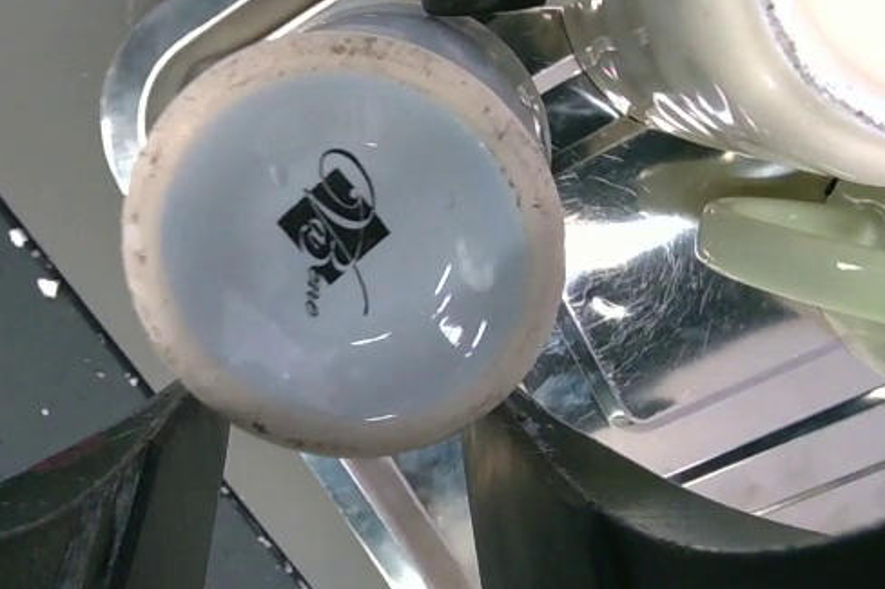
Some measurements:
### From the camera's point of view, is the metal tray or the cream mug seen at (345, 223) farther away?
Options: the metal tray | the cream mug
the metal tray

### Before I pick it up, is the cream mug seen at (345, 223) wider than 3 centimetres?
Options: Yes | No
Yes

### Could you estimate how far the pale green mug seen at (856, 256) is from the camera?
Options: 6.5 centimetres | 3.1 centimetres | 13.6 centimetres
13.6 centimetres

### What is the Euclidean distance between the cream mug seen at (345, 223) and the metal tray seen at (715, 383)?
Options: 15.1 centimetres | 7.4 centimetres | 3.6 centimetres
15.1 centimetres

